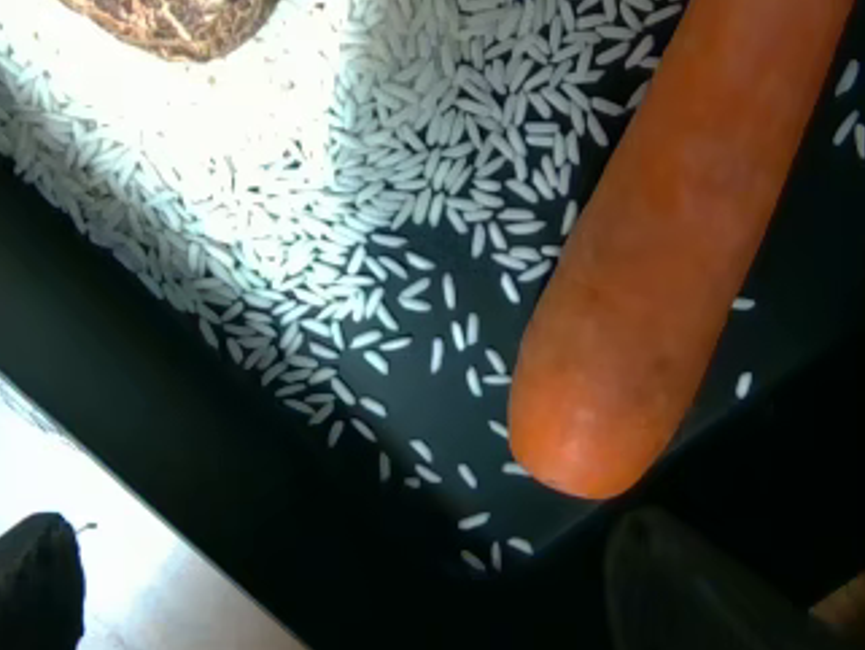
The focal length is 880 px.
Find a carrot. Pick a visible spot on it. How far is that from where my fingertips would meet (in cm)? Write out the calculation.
Where the fingertips would meet: at (337, 557), depth ≈ 9.5 cm
Carrot: at (629, 314), depth ≈ 14.2 cm
Ahead = object depth − fingertip depth = 14.2 − 9.5 = 4.7 cm
Right of the fingertips ≈ 4.7 cm
Down from the fingertips ≈ -2.3 cm
Total distance = √(ahead² + right² + down²) = √(4.7² + 4.7² + (-2.3)²) = 7.0 cm
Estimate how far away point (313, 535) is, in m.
0.165
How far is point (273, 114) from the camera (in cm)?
16.1
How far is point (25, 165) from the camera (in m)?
0.165
